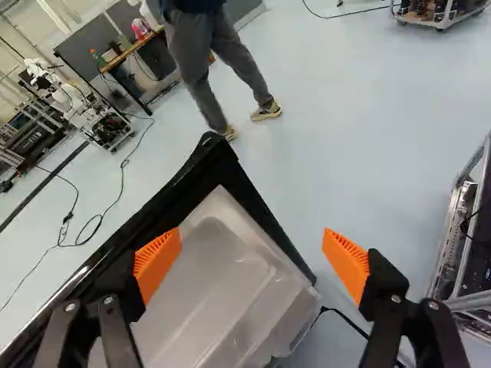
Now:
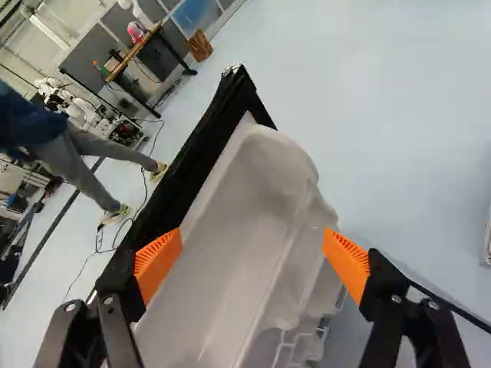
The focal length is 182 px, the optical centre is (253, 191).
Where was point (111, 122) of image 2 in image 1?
[98, 112]
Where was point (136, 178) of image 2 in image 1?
[113, 174]
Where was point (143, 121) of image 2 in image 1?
[133, 116]
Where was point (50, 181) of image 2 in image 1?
[24, 161]
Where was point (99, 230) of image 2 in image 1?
[65, 222]
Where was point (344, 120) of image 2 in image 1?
[321, 152]
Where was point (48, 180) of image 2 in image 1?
[22, 160]
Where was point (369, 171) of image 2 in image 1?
[335, 204]
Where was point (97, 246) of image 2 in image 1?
[60, 239]
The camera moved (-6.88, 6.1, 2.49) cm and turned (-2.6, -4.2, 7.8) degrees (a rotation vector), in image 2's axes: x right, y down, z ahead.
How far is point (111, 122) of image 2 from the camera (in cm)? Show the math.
In image 1: (98, 112)
Lens distortion: small
Corrected for the turn = (98, 112) rotated by (2.6, 4.2, -7.8) degrees = (108, 127)
Parallax in y = 127 - 122 = 5 px, too small to triangulate
Depth ≈ 223.3 cm
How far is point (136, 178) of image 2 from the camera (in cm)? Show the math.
In image 1: (113, 174)
Lens distortion: small
Corrected for the turn = (113, 174) rotated by (2.6, 4.2, -7.8) degrees = (131, 184)
Parallax in y = 184 - 178 = 6 px, too small to triangulate
Depth ≈ 214.8 cm
